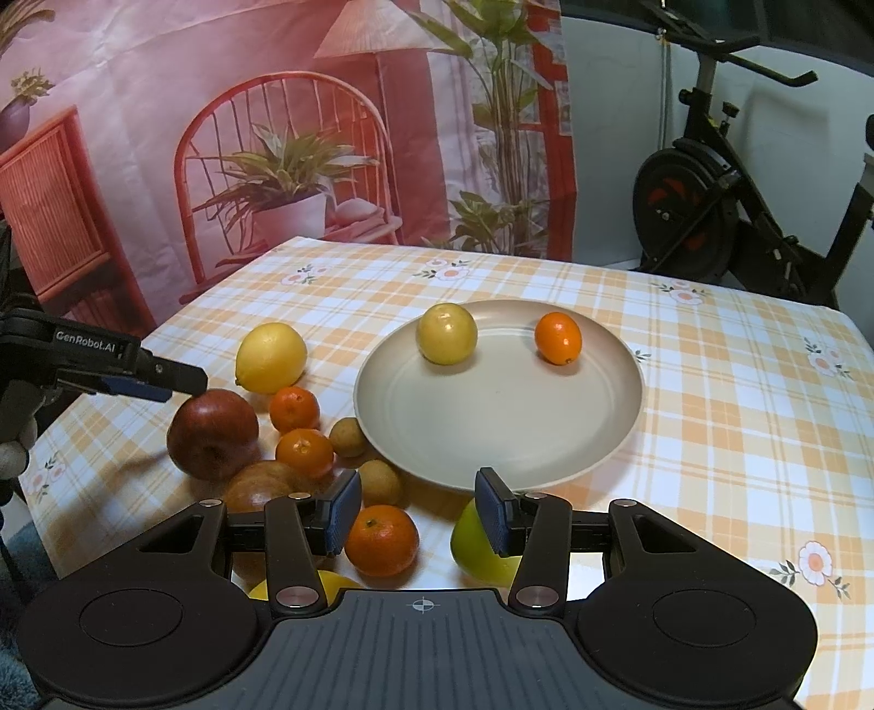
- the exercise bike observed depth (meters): 0.819
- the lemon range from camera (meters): 0.301
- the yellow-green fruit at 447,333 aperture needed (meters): 0.047
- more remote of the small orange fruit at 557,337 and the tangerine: small orange fruit
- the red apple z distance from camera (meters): 0.227
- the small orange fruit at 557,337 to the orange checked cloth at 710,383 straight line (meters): 0.134
